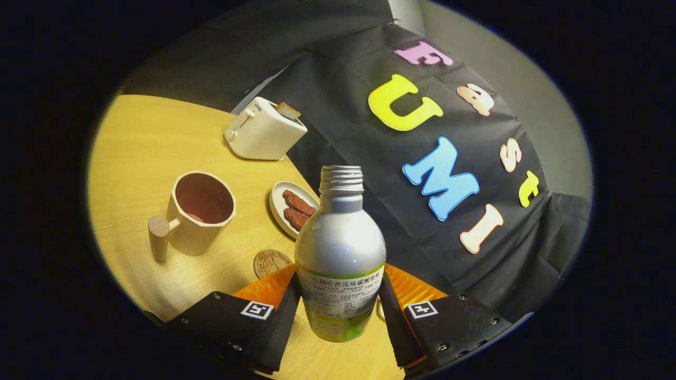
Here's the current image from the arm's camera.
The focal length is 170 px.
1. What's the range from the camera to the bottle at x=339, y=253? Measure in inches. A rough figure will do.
3 inches
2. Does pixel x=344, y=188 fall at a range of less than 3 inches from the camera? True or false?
false
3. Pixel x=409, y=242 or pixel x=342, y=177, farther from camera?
pixel x=409, y=242
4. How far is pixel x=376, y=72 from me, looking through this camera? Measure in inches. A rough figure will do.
24 inches
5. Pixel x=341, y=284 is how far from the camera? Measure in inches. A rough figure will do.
4 inches
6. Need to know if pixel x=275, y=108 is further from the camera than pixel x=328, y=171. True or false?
true
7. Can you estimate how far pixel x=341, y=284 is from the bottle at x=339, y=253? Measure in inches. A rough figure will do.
1 inch
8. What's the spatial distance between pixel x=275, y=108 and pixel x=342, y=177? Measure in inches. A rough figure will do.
17 inches
